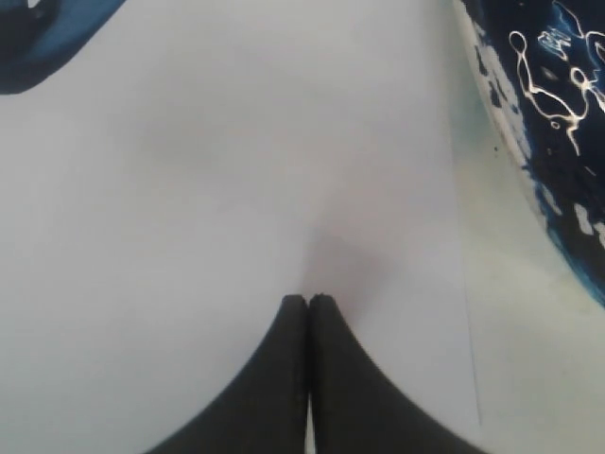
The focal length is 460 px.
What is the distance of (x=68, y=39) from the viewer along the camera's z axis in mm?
139

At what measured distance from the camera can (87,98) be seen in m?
0.136

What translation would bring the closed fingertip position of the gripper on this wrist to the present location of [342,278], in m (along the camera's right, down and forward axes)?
(0.011, -0.011, 0.017)

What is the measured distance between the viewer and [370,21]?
0.525 feet

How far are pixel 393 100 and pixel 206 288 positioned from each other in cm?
8.5

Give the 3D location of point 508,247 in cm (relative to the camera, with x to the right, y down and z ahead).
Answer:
(6.6, 1.3, 14.9)

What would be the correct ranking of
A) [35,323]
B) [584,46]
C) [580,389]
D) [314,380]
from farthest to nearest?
[584,46] > [580,389] > [35,323] > [314,380]

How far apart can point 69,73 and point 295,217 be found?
78mm

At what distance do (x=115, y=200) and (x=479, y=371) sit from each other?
11.5 centimetres

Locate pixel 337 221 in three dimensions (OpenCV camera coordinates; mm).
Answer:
(11, 5, 141)

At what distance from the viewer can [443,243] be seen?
0.145 metres

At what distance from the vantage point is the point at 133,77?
14.0cm

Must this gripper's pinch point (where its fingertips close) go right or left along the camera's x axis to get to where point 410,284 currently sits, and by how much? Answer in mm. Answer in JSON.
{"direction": "right", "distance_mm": 31}

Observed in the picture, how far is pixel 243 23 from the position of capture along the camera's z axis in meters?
0.151

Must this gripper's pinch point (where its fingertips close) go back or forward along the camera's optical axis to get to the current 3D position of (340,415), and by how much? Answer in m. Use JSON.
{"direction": "back", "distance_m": 0.052}

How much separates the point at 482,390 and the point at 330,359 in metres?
0.074

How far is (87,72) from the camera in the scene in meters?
0.138

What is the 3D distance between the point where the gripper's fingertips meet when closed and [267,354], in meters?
0.034

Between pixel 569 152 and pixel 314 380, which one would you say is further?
pixel 569 152

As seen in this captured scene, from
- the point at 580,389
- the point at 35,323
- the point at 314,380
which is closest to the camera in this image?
the point at 314,380

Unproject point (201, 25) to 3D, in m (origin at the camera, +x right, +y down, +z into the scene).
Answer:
(-0.031, -0.057, 0.148)

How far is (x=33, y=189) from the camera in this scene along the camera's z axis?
127 mm

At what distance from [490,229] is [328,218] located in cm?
5.3

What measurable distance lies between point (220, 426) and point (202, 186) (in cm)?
8.1

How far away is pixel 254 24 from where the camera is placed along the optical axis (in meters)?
0.152

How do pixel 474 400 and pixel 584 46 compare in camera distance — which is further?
pixel 584 46

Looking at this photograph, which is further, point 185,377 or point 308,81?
point 308,81
